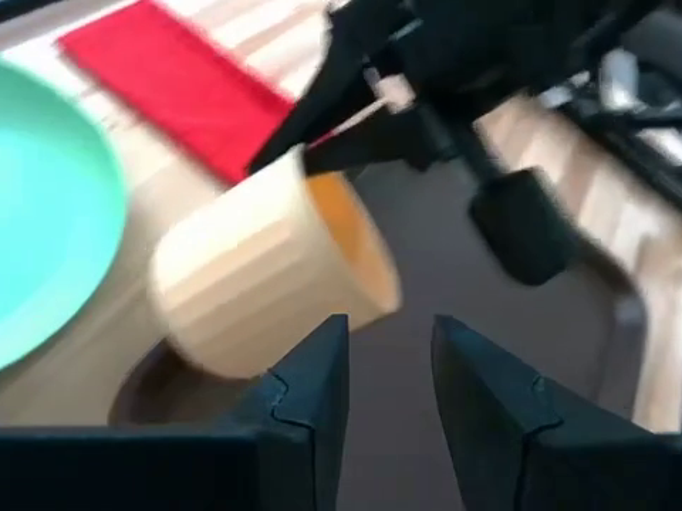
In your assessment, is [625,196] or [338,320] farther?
[625,196]

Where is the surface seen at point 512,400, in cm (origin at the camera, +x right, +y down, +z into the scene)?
(2.5, 2.1, 6.5)

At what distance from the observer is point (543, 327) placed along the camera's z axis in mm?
447

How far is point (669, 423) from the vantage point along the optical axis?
1.484ft

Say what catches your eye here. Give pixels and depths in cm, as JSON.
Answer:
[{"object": "cup", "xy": [269, 270], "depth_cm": 18.1}]

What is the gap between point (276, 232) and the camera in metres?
0.179

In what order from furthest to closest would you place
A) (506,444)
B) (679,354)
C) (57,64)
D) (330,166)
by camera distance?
(679,354), (57,64), (330,166), (506,444)

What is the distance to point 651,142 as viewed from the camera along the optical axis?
0.654 m

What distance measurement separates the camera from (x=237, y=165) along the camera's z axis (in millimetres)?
397

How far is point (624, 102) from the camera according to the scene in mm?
620

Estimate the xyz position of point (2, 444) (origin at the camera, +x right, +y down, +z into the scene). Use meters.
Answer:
(-0.026, 0.014, 0.035)

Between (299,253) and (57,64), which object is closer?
(299,253)

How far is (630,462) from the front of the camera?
0.133ft

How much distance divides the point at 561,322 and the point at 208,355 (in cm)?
38.4

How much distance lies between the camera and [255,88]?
44.1 centimetres

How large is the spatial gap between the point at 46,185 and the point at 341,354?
13.48 inches

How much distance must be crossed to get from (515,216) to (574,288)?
372 mm

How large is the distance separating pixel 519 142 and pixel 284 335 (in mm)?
486
